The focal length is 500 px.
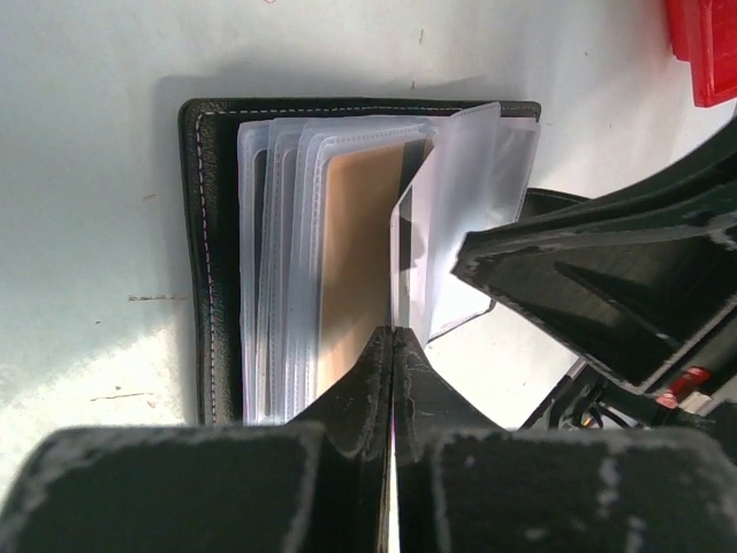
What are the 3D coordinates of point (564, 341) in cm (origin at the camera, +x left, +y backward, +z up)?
(-7.4, -18.1, -2.4)

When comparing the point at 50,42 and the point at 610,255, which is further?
the point at 610,255

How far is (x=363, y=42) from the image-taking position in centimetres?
14.3

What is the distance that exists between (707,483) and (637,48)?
1.022 ft

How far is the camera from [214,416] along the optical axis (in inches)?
6.00

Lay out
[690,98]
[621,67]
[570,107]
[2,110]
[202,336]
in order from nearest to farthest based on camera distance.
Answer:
[2,110]
[202,336]
[570,107]
[621,67]
[690,98]

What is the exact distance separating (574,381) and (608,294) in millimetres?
299

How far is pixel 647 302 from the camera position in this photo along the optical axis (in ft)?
0.564

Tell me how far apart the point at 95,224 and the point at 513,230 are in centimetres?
13.1

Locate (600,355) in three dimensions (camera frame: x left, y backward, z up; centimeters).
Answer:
(-8.7, -17.9, -2.9)

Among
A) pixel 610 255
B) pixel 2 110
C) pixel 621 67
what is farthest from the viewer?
pixel 621 67

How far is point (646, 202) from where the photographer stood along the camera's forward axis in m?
0.171

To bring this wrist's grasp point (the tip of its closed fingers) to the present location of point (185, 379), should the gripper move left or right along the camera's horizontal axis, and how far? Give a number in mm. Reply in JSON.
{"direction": "left", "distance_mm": 61}

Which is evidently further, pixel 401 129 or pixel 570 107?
pixel 570 107

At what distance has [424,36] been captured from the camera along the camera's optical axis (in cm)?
15.9

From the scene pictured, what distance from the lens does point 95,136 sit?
0.107 m

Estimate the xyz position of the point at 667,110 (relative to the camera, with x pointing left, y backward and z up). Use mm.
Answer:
(-219, -347, 122)

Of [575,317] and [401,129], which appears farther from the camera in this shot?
[575,317]

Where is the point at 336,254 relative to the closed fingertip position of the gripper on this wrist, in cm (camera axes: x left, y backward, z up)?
(1.6, 1.6, 2.4)

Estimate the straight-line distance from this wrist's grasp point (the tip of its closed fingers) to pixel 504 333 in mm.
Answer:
167

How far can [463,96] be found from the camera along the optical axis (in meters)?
0.183

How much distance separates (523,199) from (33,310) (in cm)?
18.7

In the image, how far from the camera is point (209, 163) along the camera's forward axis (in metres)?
0.118

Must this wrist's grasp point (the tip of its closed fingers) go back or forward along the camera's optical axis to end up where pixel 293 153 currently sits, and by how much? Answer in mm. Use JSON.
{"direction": "back", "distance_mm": 30}

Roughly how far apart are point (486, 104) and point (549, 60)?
5.6 cm

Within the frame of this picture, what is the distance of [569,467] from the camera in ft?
0.103

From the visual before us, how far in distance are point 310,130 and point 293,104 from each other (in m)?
0.016
